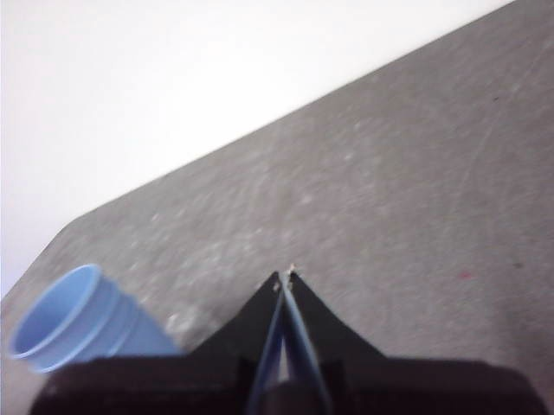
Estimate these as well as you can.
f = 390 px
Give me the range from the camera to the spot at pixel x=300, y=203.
The scene depth at the spot at pixel x=300, y=203 is 50.9 cm.
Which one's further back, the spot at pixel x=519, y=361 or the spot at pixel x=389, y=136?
Of the spot at pixel x=519, y=361 and the spot at pixel x=389, y=136, the one sitting further away is the spot at pixel x=389, y=136.
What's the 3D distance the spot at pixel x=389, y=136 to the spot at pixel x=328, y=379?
Measured in 3D, the distance from the spot at pixel x=389, y=136 to the spot at pixel x=328, y=379 is 48.3 cm.
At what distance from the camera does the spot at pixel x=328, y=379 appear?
The scene depth at the spot at pixel x=328, y=379 is 6.9 cm.
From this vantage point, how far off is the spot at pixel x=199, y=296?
The z-distance from the camera to the spot at pixel x=199, y=296 is 47.3 cm.
